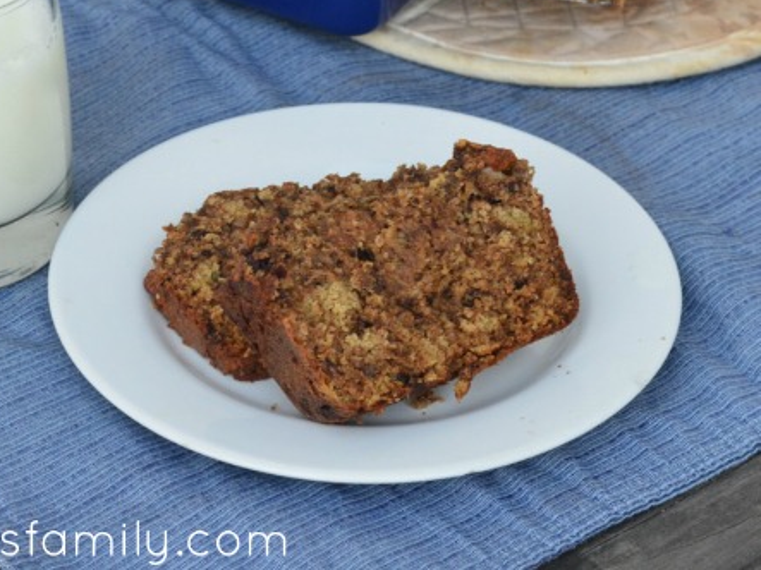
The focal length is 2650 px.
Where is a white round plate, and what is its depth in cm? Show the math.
Location: (399, 433)
Edge pixels: (48, 284), (677, 325)
Size in the image = √((677 - 48)² + (325 - 284)²) = 630 px
Real size ≈ 18.5 cm
Distance = focal length · real size / size in the image = 2650 · 18.5 / 630 = 77.8 cm
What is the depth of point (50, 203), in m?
0.816
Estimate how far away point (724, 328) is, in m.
0.805
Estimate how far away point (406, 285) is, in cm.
75.6
